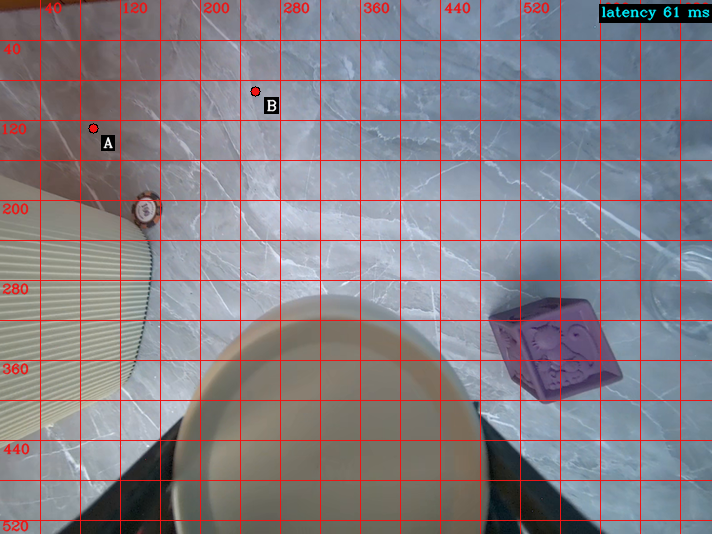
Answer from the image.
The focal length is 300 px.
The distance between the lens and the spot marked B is 32.5 cm.
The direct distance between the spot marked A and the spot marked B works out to 22.3 cm.
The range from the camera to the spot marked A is 35.0 cm.
